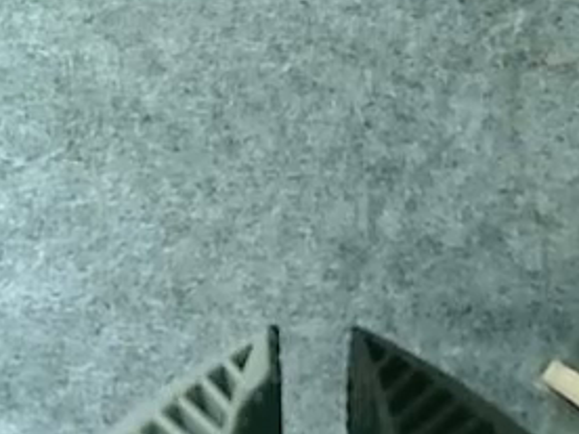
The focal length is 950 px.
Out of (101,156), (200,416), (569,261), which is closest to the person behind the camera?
(200,416)

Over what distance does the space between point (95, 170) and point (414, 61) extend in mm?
69

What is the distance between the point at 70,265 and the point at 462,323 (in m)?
0.08

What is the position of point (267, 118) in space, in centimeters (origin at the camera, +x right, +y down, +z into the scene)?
(-0.4, -2.0, 19.4)

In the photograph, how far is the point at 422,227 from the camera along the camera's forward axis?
18.2cm

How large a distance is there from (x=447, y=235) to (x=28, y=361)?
86mm

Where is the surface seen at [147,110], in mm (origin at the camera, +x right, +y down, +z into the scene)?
(-29, -22, 199)

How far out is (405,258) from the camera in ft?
0.60

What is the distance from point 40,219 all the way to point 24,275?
0.039ft

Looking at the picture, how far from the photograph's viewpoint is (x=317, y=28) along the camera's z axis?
0.20 metres

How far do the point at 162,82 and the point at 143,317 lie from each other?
0.161ft

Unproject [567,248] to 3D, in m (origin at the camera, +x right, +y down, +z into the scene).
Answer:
(0.052, 0.006, 0.176)

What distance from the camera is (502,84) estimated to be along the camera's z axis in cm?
18.5

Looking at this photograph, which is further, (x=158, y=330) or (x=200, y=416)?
(x=158, y=330)

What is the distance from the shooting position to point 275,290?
7.31 inches

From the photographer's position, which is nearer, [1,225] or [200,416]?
[200,416]

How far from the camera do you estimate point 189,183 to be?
194 mm

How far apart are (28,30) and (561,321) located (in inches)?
5.02

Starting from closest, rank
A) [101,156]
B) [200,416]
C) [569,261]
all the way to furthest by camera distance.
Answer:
[200,416]
[569,261]
[101,156]

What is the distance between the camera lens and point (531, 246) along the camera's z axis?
17.7cm

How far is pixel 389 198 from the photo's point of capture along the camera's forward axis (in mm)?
185

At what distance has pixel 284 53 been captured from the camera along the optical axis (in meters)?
0.20
